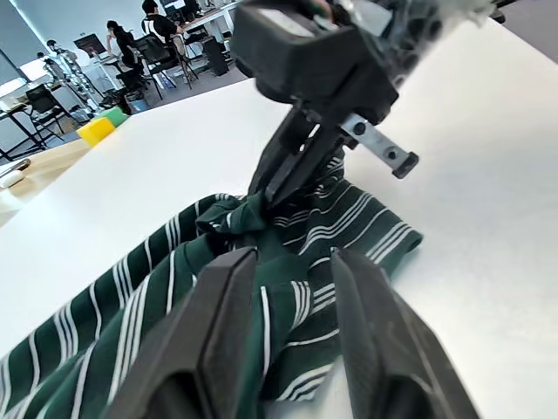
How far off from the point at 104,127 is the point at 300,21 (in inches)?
27.90

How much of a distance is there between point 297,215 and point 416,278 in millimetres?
86

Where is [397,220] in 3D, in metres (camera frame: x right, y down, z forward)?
(0.068, -0.005, 0.161)

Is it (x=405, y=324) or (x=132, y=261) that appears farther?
(x=132, y=261)

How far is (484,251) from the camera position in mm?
146

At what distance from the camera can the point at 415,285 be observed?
144 mm

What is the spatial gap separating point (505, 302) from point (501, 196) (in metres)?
0.08

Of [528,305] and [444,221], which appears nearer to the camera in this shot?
[528,305]

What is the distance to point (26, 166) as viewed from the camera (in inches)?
29.40

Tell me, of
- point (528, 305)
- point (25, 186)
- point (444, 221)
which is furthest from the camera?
point (25, 186)

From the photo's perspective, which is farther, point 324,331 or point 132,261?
point 132,261

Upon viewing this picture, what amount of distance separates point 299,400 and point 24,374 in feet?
0.58

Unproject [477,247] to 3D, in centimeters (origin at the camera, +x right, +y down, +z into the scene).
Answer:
(10.8, 1.1, 14.9)

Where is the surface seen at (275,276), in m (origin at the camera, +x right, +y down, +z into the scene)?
(-0.006, 0.027, 0.146)

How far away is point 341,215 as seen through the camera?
0.18m

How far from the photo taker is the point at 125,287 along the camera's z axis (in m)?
0.18

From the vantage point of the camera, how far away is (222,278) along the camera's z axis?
7.3 centimetres

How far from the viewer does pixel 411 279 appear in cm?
14.7

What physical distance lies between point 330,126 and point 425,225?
0.09m

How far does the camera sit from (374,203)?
175 millimetres

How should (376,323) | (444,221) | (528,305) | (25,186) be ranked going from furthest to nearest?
(25,186) → (444,221) → (528,305) → (376,323)

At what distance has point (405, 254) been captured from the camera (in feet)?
0.52

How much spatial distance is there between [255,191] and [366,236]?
0.08 metres
